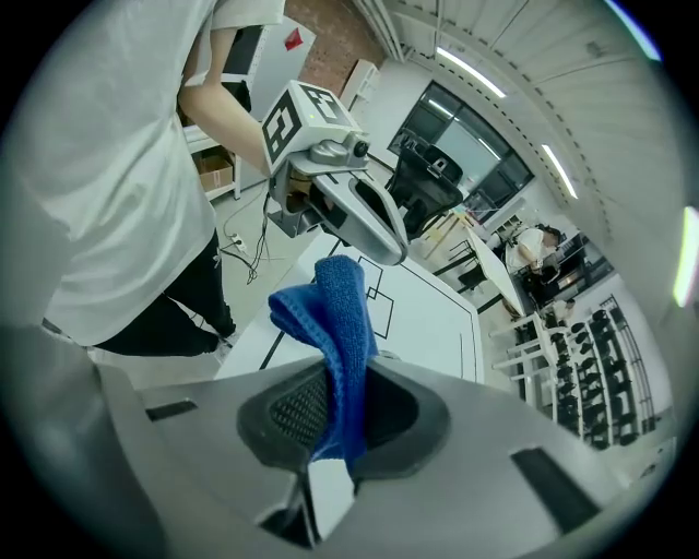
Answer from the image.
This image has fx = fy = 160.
Behind point (346, 273), at a greater camera distance, sits point (235, 299), by 83.8 cm.
In camera coordinates, point (407, 277) has a depth of 45.4 cm.
The distance between the lens and point (260, 262) is 113.8 cm.
Comparing point (241, 261) with point (423, 260), the nearer to the camera is point (241, 261).
From the viewpoint of this photo, point (404, 284) is 43.6 cm away.
The segment joining point (404, 284) and point (235, 299) has a length of 103.5 cm.
